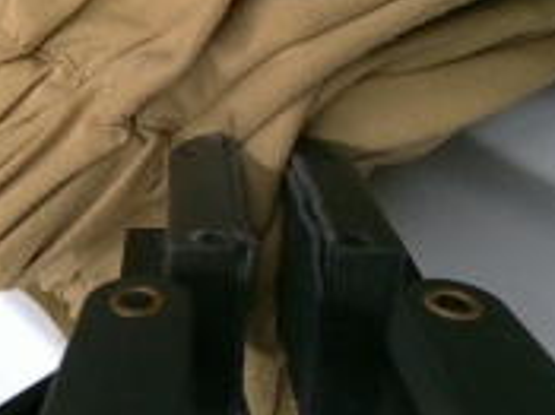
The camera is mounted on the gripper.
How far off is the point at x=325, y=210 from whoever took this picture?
8.3 centimetres or so.

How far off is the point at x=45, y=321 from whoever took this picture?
16.0 centimetres or so.

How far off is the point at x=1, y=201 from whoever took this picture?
10.2 centimetres or so.

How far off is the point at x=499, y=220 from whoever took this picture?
13.1 centimetres or so.

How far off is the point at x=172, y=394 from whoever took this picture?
5.8 centimetres or so.

